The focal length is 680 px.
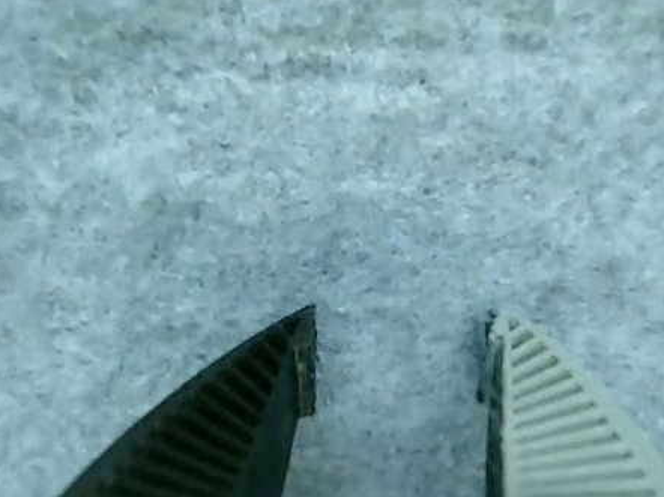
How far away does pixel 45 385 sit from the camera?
15.9cm

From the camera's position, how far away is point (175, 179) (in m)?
0.15

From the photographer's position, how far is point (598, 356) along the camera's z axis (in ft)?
0.51

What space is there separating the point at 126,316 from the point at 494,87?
9.7 centimetres

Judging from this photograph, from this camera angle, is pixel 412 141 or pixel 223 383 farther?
pixel 412 141

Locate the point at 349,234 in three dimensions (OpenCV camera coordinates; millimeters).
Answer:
(4, -3, 153)

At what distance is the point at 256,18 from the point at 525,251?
0.257 feet

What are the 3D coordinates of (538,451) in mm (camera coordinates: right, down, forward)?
(29, 28, 95)

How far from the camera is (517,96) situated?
147mm

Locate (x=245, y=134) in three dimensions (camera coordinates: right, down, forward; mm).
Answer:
(-19, -25, 150)

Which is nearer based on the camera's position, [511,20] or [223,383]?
[223,383]

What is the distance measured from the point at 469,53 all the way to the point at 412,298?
0.06 metres

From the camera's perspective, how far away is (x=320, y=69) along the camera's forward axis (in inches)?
5.81

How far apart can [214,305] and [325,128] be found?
47 millimetres

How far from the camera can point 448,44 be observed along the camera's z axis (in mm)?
146

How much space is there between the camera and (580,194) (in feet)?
0.49

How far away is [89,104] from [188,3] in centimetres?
3.1

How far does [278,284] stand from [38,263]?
54mm

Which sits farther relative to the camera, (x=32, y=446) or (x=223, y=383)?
(x=32, y=446)

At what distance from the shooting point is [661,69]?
0.15m

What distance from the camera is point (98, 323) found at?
15.6cm
